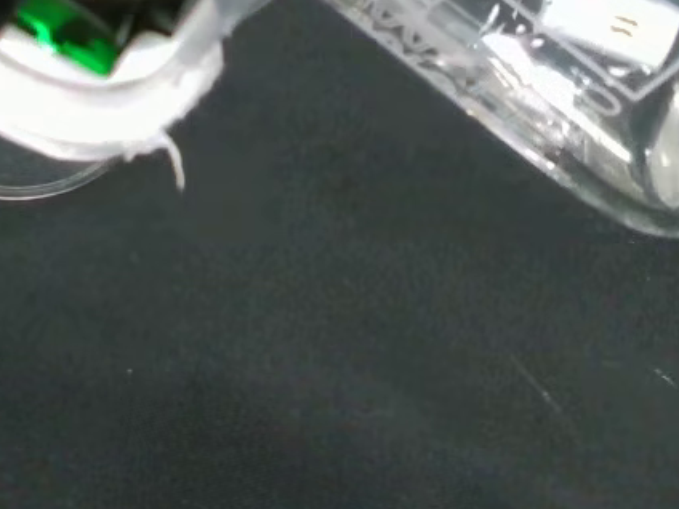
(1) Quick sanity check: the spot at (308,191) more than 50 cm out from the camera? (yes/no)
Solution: No
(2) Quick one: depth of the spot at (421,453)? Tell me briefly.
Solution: Close to 22.9 cm.
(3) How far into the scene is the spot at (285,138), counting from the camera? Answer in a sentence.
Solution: Its depth is about 24.5 cm.
